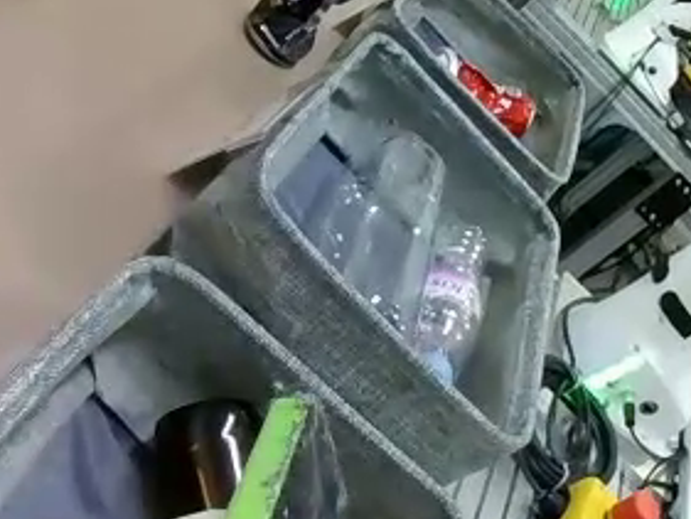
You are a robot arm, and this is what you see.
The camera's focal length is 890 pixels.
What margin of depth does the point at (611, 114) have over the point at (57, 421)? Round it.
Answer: 60 inches
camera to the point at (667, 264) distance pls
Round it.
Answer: 38 inches
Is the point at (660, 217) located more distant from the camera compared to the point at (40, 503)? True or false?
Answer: true
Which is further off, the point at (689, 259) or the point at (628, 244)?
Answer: the point at (628, 244)
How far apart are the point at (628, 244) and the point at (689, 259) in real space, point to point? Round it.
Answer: 51 inches
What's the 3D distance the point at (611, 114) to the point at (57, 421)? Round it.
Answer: 68 inches
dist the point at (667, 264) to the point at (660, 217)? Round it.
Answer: 44 inches
